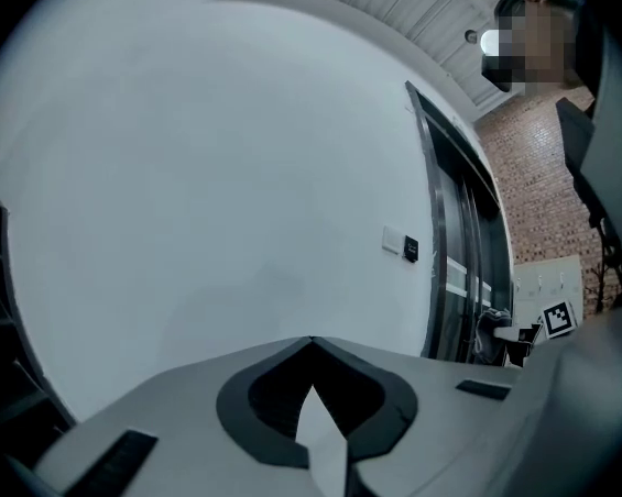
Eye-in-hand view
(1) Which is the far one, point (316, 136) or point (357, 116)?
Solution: point (357, 116)
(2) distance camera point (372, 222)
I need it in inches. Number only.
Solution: 20.7
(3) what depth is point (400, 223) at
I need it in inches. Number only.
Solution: 22.6
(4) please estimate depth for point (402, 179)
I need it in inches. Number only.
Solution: 25.3
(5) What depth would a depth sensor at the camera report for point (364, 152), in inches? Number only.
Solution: 23.2
